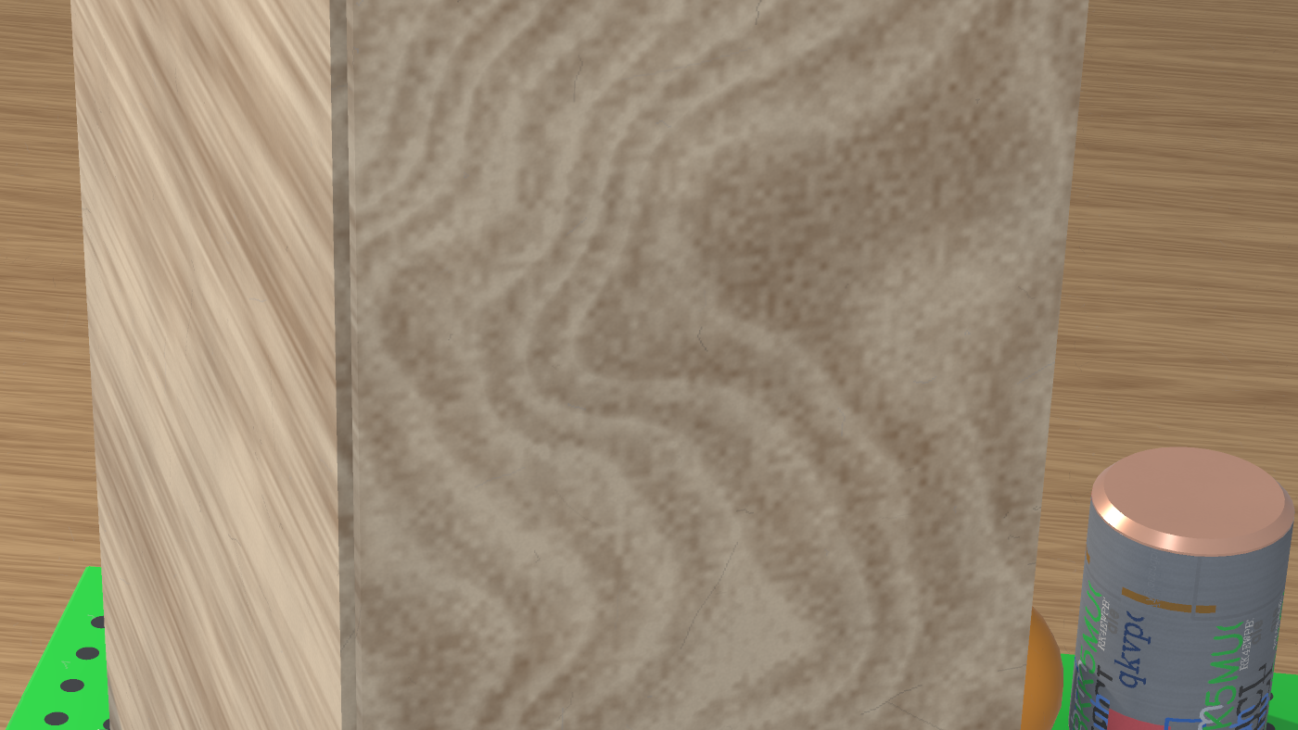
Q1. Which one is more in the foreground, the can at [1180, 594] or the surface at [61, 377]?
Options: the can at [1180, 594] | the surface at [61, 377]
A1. the can at [1180, 594]

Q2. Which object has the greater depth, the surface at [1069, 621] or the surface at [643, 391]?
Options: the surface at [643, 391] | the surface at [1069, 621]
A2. the surface at [1069, 621]

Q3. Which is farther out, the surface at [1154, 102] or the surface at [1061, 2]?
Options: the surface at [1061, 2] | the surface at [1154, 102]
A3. the surface at [1154, 102]

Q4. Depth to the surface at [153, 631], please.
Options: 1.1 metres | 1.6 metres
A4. 1.1 metres

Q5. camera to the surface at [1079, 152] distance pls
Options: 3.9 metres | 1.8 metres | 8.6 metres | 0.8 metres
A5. 3.9 metres

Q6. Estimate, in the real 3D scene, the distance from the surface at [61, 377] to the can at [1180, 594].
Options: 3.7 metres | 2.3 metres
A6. 2.3 metres

